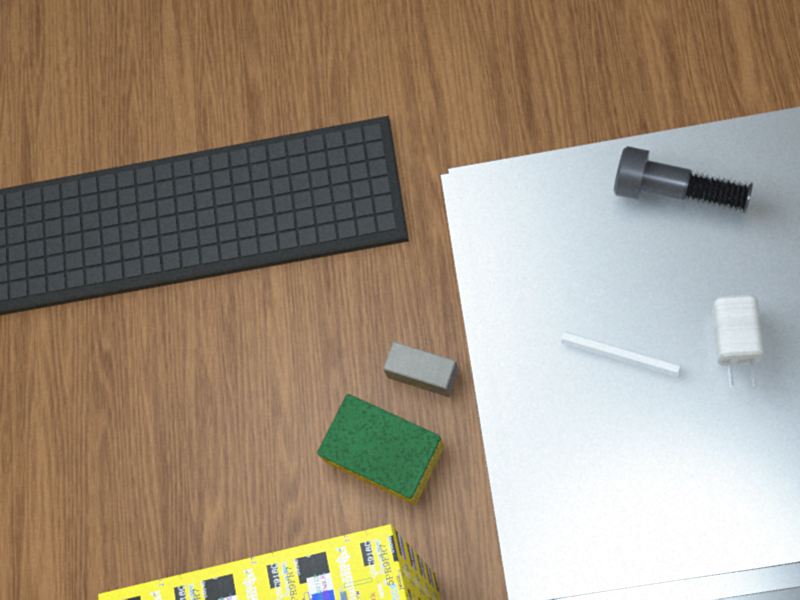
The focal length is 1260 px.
Question: I'm wondering how far the sponge at pixel x=381, y=448 is from the keyboard at pixel x=200, y=215. In centimetres, please. A rough figure will do. Return JSON.
Answer: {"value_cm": 30}

Question: How far away from the viewer does the keyboard at pixel x=200, y=215 sit? In centimetres, please. A rough figure will do. Return JSON.
Answer: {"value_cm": 122}

Question: Camera-to-surface at x=450, y=266 range? In centimetres, please. A rough figure will do. Return JSON.
Answer: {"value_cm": 119}

